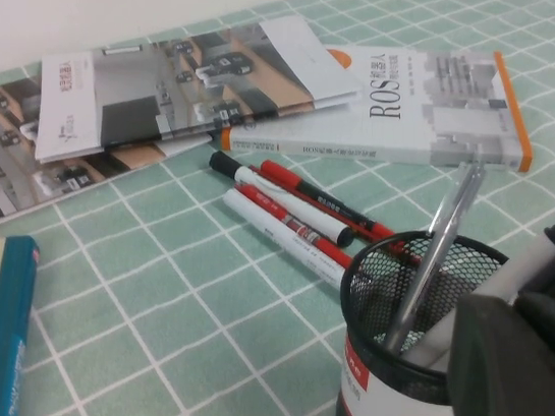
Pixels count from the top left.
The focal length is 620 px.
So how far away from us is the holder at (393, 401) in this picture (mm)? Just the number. 264
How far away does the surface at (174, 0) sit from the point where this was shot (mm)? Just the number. 744
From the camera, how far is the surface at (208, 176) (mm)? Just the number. 525
